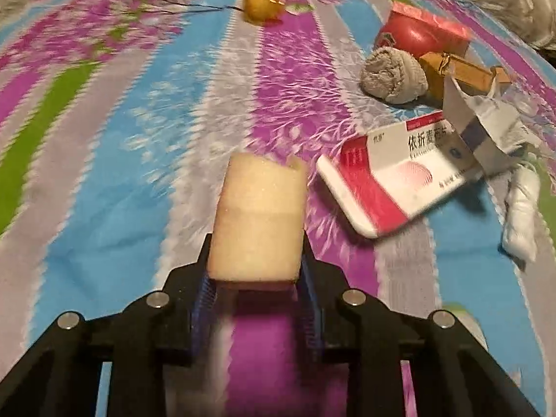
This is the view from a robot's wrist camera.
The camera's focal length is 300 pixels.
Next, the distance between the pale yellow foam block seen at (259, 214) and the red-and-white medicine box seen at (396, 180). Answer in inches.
approx. 3.9 in
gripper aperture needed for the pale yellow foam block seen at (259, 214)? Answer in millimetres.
approx. 32 mm
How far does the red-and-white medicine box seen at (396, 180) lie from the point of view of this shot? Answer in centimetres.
approx. 16.2 cm
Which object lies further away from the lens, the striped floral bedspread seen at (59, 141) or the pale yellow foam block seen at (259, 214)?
the striped floral bedspread
